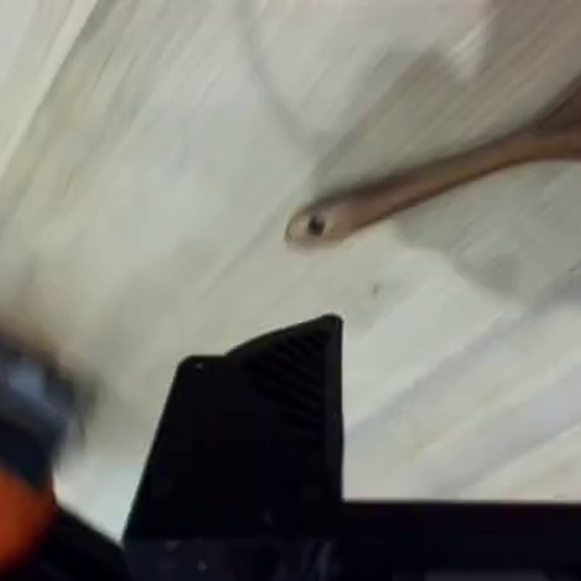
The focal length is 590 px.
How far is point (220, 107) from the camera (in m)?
0.32
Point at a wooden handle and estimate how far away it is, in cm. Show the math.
Location: (355, 207)
Endpoints: (286, 235), (549, 136)
Apparent span = sqrt((549 - 286)^2 + (235 - 136)^2) = 281 px
True span ≈ 15.0 cm
Depth = focal length * true span / apparent span = 590 * 15.0 / 281 = 31.5 cm
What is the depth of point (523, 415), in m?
0.38
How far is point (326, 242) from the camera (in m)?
0.34
